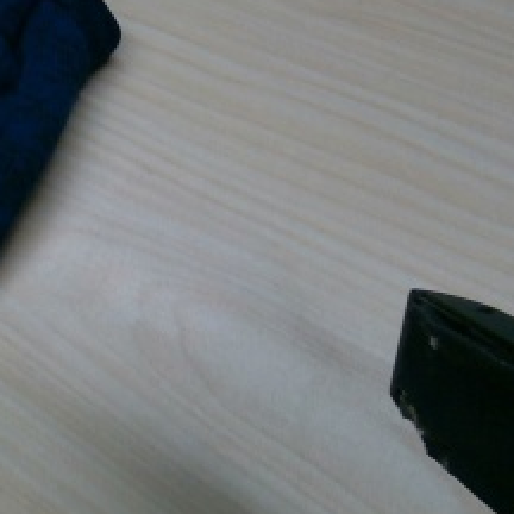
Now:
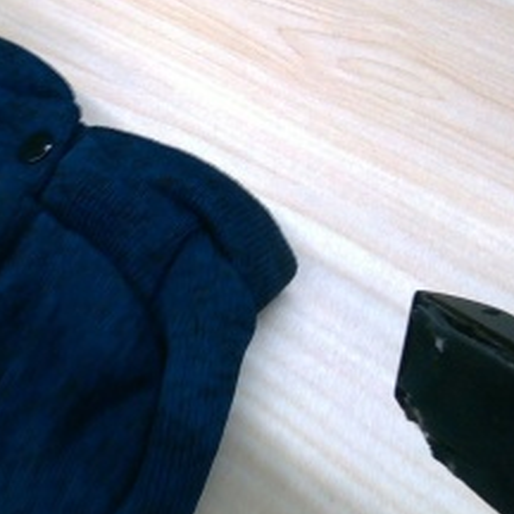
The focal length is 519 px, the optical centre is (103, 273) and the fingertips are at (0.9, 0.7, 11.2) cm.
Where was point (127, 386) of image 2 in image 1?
out of view
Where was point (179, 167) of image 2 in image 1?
out of view
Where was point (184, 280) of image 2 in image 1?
[34, 21]
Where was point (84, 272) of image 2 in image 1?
out of view
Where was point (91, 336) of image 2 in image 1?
out of view
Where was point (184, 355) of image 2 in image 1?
[35, 61]
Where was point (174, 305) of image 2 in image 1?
[29, 35]
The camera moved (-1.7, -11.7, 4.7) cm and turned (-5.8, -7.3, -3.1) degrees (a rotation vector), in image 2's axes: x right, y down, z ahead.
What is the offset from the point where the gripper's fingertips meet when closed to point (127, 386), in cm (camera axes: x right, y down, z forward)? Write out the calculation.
Same point in image 1: out of view, so can't triangulate
Depth ≈ 13.4 cm
Right of the camera = (x - centre x) · depth / focal length = (127 - 103) · 13.4 / 519 = 0.6 cm
Down from the camera = (y - centre y) · depth / focal length = (386 - 273) · 13.4 / 519 = 2.9 cm
From the fingertips = (right, down, depth) - fingertips = (0.6, 2.9, 13.4) - (0.9, 0.7, 11.2) = (-0.3, 2.2, 2.2) cm
Would the fingertips close on that exact spot? no
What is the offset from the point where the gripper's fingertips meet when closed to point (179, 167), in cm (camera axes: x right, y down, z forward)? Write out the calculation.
Same point in image 1: out of view, so can't triangulate
Depth ≈ 15.1 cm
Right of the camera = (x - centre x) · depth / focal length = (179 - 103) · 15.1 / 519 = 2.2 cm
Down from the camera = (y - centre y) · depth / focal length = (167 - 273) · 15.1 / 519 = -3.1 cm
From the fingertips = (right, down, depth) - fingertips = (2.2, -3.1, 15.1) - (0.9, 0.7, 11.2) = (1.3, -3.8, 3.9) cm
Would the fingertips close on that exact spot? no
